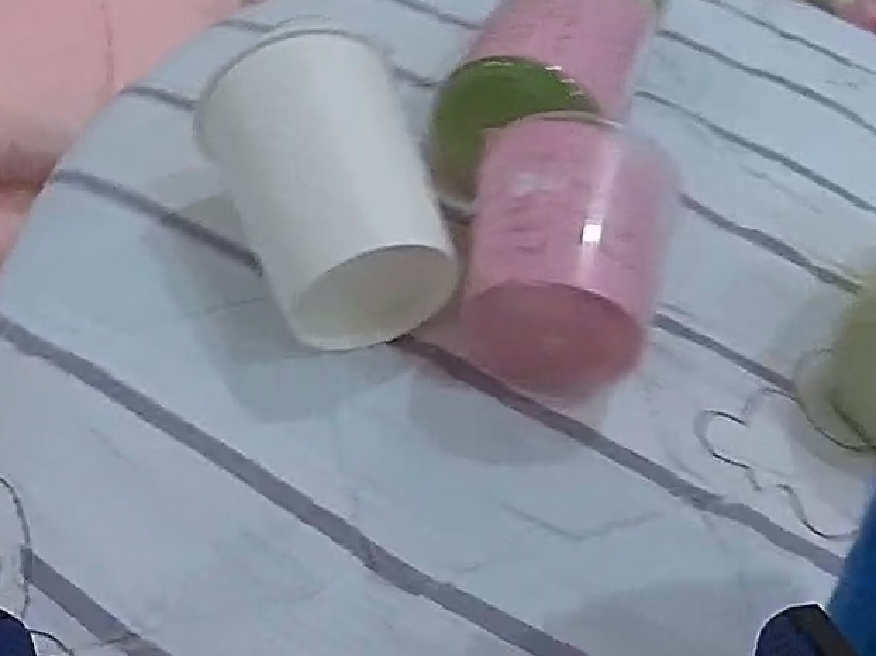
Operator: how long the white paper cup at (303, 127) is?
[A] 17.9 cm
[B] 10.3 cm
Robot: B
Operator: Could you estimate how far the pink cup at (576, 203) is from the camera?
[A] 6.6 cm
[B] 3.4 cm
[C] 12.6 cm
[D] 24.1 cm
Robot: D
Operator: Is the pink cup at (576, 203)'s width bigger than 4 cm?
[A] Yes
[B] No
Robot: A
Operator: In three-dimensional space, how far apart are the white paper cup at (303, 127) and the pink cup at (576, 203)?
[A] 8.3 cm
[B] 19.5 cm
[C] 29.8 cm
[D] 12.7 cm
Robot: A
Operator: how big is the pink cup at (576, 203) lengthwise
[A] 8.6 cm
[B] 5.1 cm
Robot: A
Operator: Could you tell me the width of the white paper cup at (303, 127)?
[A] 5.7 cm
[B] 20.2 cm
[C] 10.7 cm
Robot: A
